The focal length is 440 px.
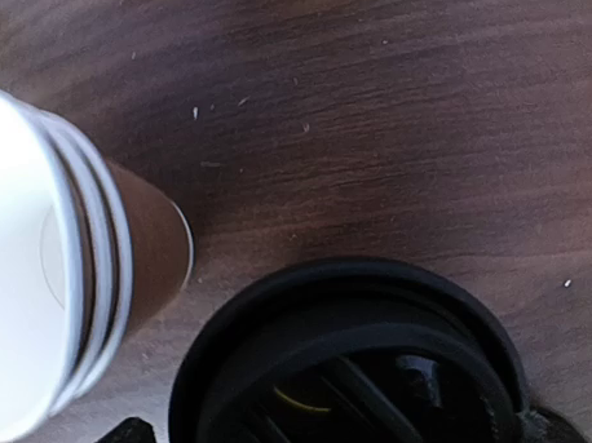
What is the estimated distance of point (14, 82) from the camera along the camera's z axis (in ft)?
0.700

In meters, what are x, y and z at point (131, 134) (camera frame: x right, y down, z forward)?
(-0.081, -0.042, 0.204)

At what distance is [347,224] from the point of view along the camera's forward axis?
191 millimetres

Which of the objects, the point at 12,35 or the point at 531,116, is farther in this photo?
the point at 12,35

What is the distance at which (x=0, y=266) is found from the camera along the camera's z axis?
0.257 ft

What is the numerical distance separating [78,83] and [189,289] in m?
0.125

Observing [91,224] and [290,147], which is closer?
[91,224]

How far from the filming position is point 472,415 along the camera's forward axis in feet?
0.297

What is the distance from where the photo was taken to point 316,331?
9.1 centimetres

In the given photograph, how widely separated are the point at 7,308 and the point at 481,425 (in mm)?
110

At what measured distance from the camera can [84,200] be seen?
0.276ft

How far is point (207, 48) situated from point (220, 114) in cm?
3.6

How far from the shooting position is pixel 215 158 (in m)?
0.198

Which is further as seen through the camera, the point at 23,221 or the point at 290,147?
the point at 290,147

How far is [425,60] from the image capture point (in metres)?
0.190

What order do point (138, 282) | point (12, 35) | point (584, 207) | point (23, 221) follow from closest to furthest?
point (23, 221) < point (138, 282) < point (584, 207) < point (12, 35)

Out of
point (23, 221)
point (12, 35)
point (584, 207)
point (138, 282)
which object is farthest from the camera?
point (12, 35)

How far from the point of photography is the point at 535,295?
0.595 feet

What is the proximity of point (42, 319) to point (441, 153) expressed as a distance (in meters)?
0.168

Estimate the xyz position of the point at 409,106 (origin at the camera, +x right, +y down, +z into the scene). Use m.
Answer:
(0.051, -0.052, 0.190)

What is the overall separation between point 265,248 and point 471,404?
12.1cm

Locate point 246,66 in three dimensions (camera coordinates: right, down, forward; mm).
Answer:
(-24, -73, 199)

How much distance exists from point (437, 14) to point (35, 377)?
0.701 feet
